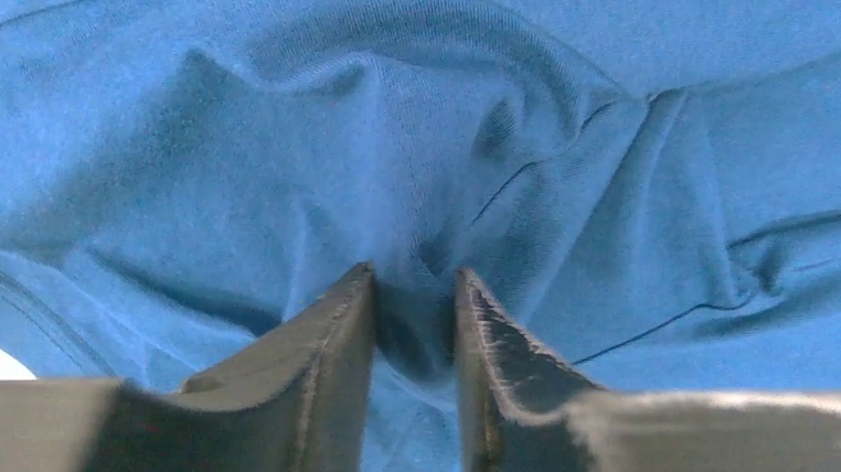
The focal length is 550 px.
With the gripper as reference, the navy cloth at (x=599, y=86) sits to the right.
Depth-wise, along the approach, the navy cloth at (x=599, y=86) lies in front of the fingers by 2.9 cm.
